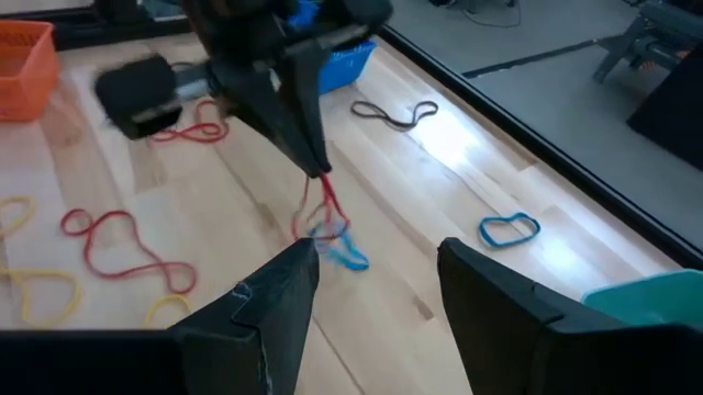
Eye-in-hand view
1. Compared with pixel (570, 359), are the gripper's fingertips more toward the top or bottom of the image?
Top
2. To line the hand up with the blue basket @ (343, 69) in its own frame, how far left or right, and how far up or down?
Left: 2.0 cm / up: 4.5 cm
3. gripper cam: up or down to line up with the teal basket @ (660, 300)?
Down
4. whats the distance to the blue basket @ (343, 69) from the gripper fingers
Around 39.7 cm
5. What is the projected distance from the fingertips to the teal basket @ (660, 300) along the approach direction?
Around 16.2 cm
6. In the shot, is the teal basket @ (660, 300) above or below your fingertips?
Below
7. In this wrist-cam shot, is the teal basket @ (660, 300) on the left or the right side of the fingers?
Right
